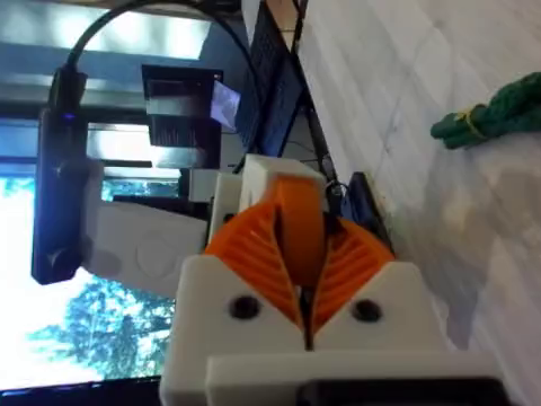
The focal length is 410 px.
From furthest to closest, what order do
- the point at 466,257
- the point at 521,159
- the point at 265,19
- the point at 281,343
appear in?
the point at 265,19
the point at 466,257
the point at 521,159
the point at 281,343

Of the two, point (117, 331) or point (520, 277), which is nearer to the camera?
point (520, 277)

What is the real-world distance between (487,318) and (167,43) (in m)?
3.183

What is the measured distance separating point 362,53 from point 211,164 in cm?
179.2

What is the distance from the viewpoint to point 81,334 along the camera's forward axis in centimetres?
312.7

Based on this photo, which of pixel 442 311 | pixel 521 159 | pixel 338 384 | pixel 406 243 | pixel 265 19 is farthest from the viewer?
pixel 265 19

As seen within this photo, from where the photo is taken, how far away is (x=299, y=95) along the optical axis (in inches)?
34.75

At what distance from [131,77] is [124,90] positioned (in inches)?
7.27

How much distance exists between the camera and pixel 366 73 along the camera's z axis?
50.1 centimetres

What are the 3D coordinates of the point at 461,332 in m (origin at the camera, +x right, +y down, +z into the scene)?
(0.149, 0.101, 0.314)

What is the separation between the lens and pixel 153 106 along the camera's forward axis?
1941 mm

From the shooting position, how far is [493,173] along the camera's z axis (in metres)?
0.281

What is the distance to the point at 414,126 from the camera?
0.388 meters

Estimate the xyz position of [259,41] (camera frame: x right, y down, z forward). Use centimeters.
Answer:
(-2.6, -40.6, 103.1)

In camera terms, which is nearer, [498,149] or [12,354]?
[498,149]

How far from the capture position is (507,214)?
0.267 metres

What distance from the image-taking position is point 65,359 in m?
3.040

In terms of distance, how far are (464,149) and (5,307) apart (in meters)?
3.553

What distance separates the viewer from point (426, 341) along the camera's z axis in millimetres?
119

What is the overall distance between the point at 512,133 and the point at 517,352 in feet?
0.470

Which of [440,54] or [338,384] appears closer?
[338,384]

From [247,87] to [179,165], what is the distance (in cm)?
111.0

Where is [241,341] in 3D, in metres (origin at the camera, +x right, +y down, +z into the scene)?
(-0.009, 0.043, 0.129)
